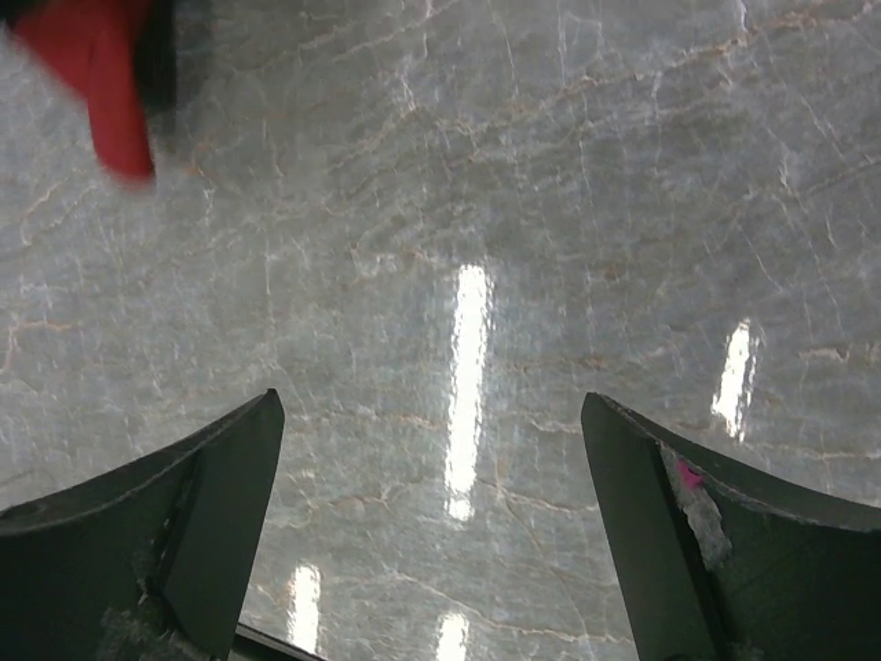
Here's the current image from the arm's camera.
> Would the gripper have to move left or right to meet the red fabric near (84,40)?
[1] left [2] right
[1]
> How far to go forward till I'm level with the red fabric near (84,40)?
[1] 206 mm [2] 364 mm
[1]
